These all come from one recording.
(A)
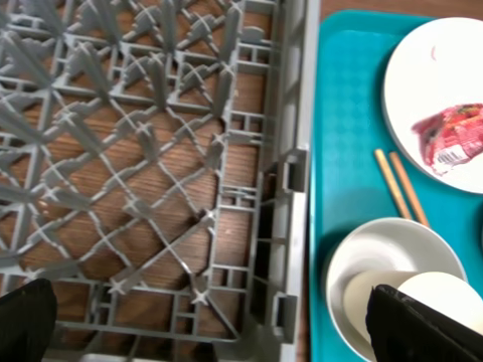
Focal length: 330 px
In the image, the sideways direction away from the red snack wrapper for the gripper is left.
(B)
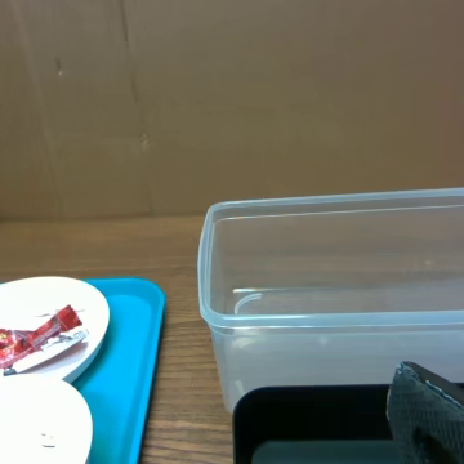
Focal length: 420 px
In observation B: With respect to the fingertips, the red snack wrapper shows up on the left side of the frame.
